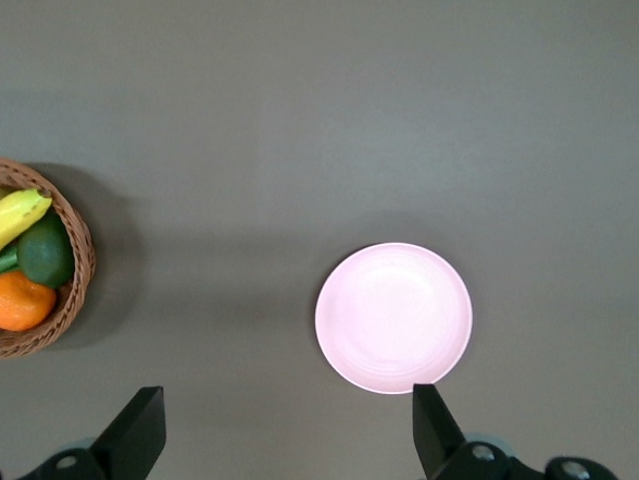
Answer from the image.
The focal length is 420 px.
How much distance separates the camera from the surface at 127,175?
21.3 inches

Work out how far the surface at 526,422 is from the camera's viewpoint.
22.4 inches

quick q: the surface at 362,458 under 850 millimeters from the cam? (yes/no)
yes

